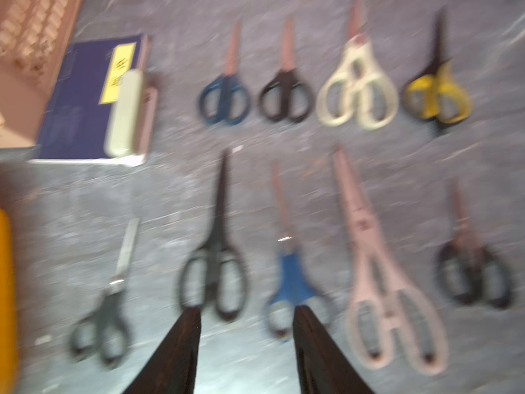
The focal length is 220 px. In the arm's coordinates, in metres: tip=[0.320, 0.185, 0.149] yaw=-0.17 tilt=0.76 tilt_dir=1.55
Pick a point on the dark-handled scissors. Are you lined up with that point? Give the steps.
Dark-handled scissors: pixel (215, 252)
Where the gripper would land if lowered straight down: (263, 289)
Gap right in the picture ≈ -0.050 m
Gap up in the picture ≈ 0.034 m
Picture right, in the arm's axes = (cos(yaw), sin(yaw)) = (cos(-0.17), sin(-0.17)) = (0.986, -0.169)
Picture up, in the arm's axes = (-sin(yaw), cos(yaw)) = (0.169, 0.986)
Move = gap right * picture right + gap up * picture up = -0.050 * (0.986, -0.169) + 0.034 * (0.169, 0.986) = (-0.044, 0.042) m
Goal = tip + move = (0.320, 0.185) + (-0.044, 0.042) = (0.276, 0.227) m
Length of the move = sqrt((-0.044)^2 + 0.042^2) = 0.061 m
Lined up (within 0.02 m)? 0.061 >= 0.02, so no
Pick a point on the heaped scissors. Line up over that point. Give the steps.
Heaped scissors: pixel (105, 319)
Where the gripper would land if lowered straight down: (263, 289)
Gap right in the picture ≈ -0.167 m
Gap up in the picture ≈ -0.032 m
Picture right, in the arm's axes = (cos(yaw), sin(yaw)) = (cos(-0.17), sin(-0.17)) = (0.986, -0.169)
Picture up, in the arm's axes = (-sin(yaw), cos(yaw)) = (0.169, 0.986)
Move = gap right * picture right + gap up * picture up = -0.167 * (0.986, -0.169) + (-0.032) * (0.169, 0.986) = (-0.170, -0.003) m
Goal = tip + move = (0.320, 0.185) + (-0.170, -0.003) = (0.150, 0.182) m
Length of the move = sqrt((-0.170)^2 + (-0.003)^2) = 0.170 m
Lined up already (within 0.02 m)? 0.170 >= 0.02, so no
